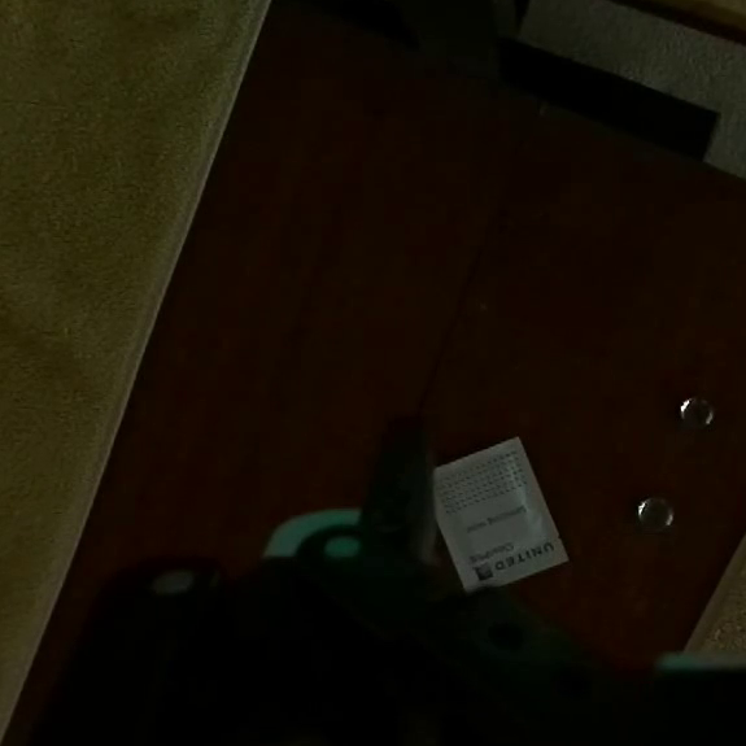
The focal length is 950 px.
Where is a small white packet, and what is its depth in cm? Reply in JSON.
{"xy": [500, 533], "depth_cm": 56.0}
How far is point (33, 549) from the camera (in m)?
0.57
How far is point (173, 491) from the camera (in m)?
0.57
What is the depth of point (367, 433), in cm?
56.0
